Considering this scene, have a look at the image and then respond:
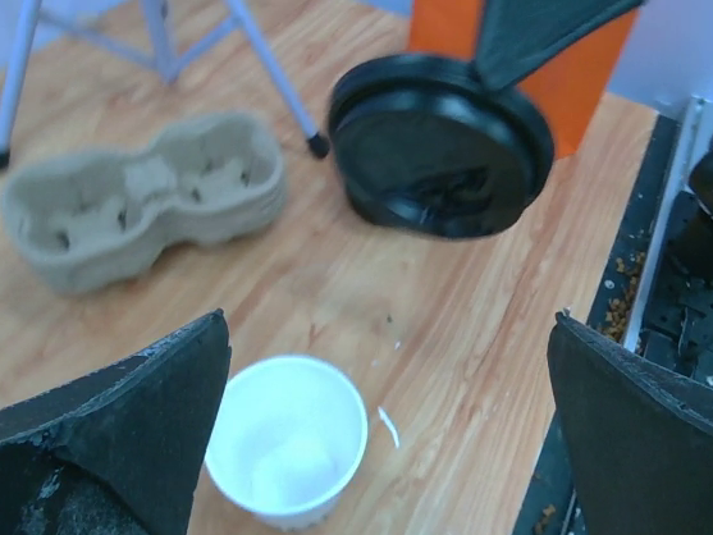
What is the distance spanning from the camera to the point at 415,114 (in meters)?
0.18

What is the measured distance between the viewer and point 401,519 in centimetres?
38.3

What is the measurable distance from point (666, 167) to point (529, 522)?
45.9cm

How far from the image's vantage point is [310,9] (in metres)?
0.79

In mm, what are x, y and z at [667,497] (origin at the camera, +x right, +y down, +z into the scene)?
(48, 36, 83)

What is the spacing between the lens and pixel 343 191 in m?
0.57

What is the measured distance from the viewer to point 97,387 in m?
0.10

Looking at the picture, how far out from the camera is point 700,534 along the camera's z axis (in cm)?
7.4

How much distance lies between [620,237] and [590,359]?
1.645ft

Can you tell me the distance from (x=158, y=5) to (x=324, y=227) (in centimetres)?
27.2

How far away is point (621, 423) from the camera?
0.10 meters

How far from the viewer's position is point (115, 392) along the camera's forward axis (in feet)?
0.30

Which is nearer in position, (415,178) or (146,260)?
(415,178)

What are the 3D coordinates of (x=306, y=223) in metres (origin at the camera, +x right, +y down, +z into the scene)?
(-0.048, -0.043, 0.543)

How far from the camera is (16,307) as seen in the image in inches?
18.55

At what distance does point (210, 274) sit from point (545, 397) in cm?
30.6

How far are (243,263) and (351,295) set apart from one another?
10.3 cm

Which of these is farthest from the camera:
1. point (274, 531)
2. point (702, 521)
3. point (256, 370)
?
point (274, 531)

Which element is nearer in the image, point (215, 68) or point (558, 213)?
point (558, 213)

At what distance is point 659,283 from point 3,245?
606 millimetres

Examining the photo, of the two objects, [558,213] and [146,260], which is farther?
[558,213]

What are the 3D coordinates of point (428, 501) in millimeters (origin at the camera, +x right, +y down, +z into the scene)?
(51, 166, 391)

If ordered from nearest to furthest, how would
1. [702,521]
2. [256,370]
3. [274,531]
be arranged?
[702,521]
[256,370]
[274,531]
